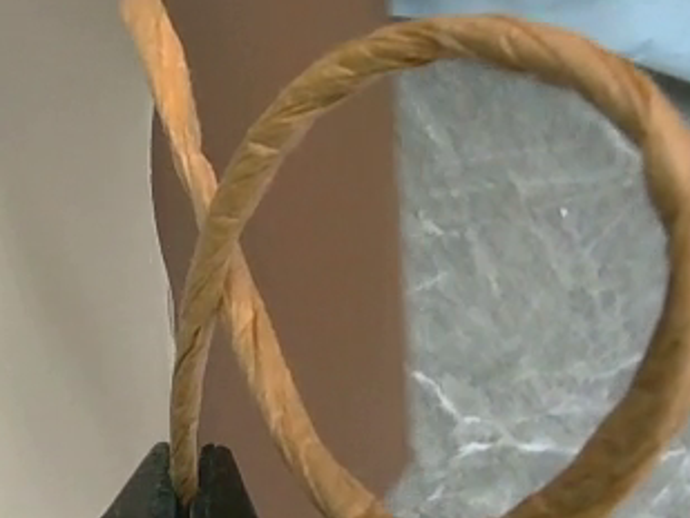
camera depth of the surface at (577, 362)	51.4 cm
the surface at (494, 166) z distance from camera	48.5 cm
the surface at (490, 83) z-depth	48.3 cm
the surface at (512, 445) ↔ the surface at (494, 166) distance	15.2 cm
